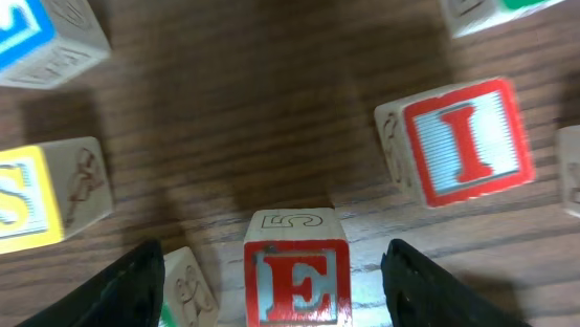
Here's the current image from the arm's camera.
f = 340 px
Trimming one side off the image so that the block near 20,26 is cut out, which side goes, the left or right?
left
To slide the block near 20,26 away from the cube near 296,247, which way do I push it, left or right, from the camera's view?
left
